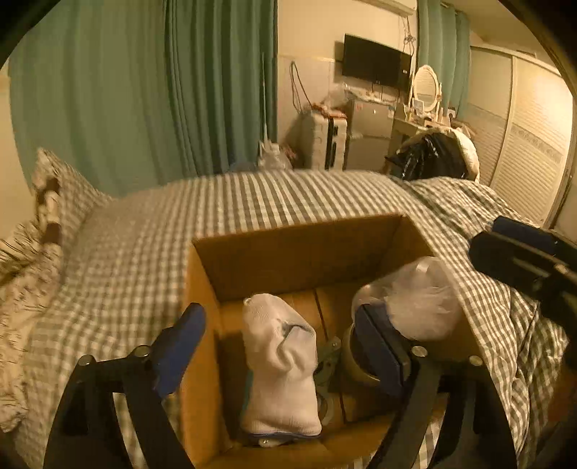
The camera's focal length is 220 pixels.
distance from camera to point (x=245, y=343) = 0.6 ft
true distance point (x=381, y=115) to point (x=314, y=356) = 6.2 ft
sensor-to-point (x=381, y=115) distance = 4.7 ft
